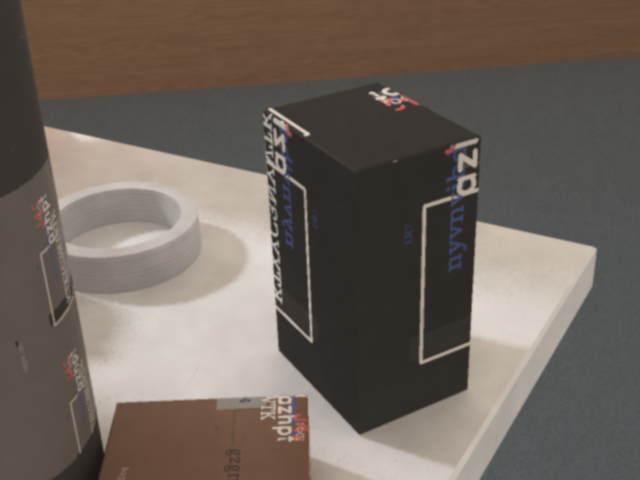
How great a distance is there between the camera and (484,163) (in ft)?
9.087

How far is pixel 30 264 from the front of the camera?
0.324 m

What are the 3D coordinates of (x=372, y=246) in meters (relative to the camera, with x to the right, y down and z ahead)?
(0.021, 0.003, 0.391)

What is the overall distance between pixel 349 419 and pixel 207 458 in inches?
3.39

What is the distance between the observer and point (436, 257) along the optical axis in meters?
0.412

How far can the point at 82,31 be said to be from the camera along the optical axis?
3.231m

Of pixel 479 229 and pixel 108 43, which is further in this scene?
pixel 108 43

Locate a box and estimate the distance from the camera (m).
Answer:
(373, 249), 0.392 m

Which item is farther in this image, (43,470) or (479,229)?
(479,229)

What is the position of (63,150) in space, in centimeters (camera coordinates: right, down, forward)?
(-19.1, -6.7, 72.4)

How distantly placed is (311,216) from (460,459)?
0.404ft

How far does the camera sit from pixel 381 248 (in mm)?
394

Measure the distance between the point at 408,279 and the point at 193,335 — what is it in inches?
5.78

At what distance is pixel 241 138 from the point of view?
298.3 centimetres

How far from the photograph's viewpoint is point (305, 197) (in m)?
0.415

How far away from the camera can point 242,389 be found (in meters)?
0.467

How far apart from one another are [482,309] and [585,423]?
135.6 cm

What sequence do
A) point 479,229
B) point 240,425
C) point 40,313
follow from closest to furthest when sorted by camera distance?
point 40,313 → point 240,425 → point 479,229
